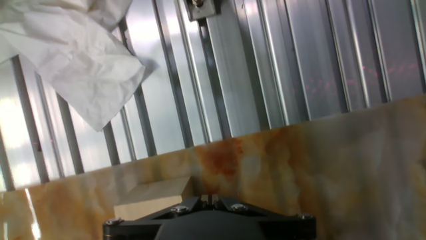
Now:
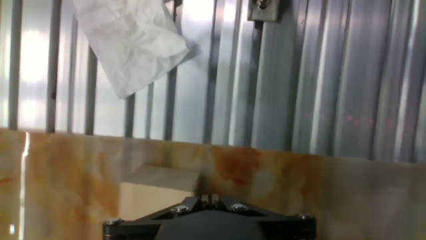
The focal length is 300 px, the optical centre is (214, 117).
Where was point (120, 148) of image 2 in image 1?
[112, 177]
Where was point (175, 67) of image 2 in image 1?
[139, 85]
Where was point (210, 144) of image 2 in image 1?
[192, 146]
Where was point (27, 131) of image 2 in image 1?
[24, 187]
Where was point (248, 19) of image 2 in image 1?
[190, 20]
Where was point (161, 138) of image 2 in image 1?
[147, 156]
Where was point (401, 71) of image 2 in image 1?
[344, 23]
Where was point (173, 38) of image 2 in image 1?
[127, 60]
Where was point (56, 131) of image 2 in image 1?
[50, 179]
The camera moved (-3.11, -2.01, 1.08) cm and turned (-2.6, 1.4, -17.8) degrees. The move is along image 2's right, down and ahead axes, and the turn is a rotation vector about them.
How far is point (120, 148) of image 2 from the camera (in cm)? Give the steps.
Match in image 1: (112, 177)
Lens distortion: small
Without the rotation = (112, 177) rotated by (2.6, -1.4, 17.8) degrees = (93, 128)
Disparity in x = 93 - 120 = -27 px
Pixels from centre = 93 - 214 = -121 px
Depth = (focal length * move right - pixels from centre * move ahead) / disparity = (300 * (-3.11) - (-121) * 1.08) / (-27) = (-933 - (-130.68)) / (-27) = -802.32 / (-27) = 29.7 cm
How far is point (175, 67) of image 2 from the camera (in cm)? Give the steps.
Match in image 1: (139, 85)
Lens distortion: small
Without the rotation = (139, 85) rotated by (2.6, -1.4, 17.8) degrees = (146, 48)
Disparity in x = 146 - 175 = -29 px
Pixels from centre = 146 - 214 = -68 px
Depth = (focal length * move right - pixels from centre * move ahead) / disparity = (300 * (-3.11) - (-68) * 1.08) / (-29) = (-933 - (-73.44)) / (-29) = -859.56 / (-29) = 29.6 cm
